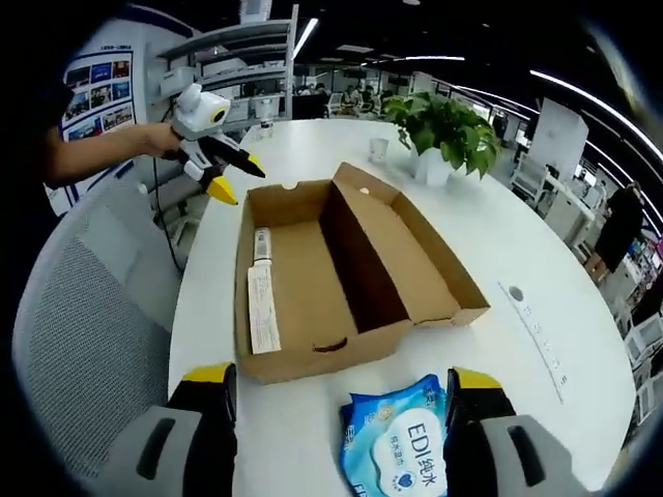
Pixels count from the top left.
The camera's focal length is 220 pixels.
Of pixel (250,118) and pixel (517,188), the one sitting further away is pixel (517,188).
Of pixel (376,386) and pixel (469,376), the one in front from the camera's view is pixel (469,376).
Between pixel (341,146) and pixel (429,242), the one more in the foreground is pixel (429,242).
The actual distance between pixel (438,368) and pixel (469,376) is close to 18.8cm.
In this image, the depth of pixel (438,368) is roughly 24.0cm.
